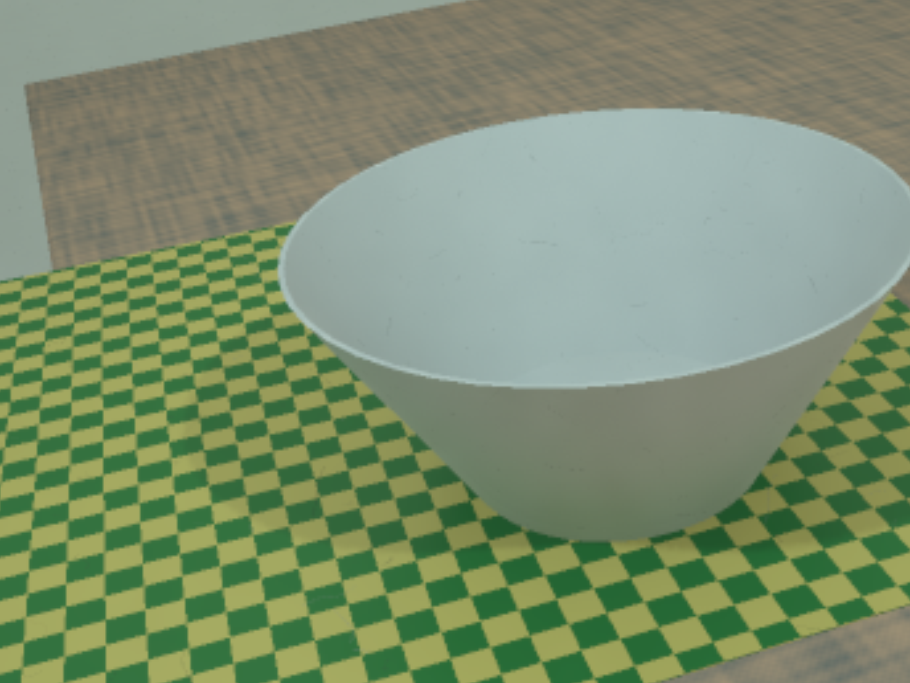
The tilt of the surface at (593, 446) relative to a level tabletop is 60 degrees.
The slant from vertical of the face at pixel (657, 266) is 29 degrees.
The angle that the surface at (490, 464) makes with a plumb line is 30 degrees.
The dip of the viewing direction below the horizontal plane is 29 degrees.
